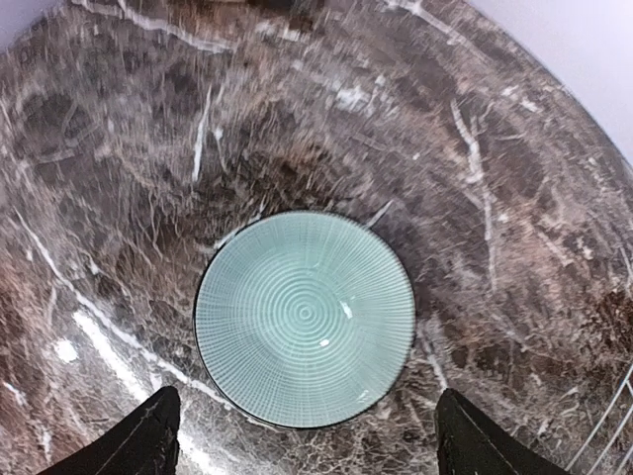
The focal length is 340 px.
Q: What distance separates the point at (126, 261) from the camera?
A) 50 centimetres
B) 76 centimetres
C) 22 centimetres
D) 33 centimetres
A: C) 22 centimetres
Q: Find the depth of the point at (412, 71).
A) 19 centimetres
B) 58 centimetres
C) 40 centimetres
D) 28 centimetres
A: D) 28 centimetres
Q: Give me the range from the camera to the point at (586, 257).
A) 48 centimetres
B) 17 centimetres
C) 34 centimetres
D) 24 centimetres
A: D) 24 centimetres
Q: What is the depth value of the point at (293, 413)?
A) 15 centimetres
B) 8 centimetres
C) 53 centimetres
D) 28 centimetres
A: A) 15 centimetres
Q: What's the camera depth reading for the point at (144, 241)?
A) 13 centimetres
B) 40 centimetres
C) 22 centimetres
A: C) 22 centimetres
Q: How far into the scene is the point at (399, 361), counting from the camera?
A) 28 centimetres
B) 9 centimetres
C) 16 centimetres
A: C) 16 centimetres
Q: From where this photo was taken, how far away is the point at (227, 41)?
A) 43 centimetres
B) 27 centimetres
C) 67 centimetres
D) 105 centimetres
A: B) 27 centimetres
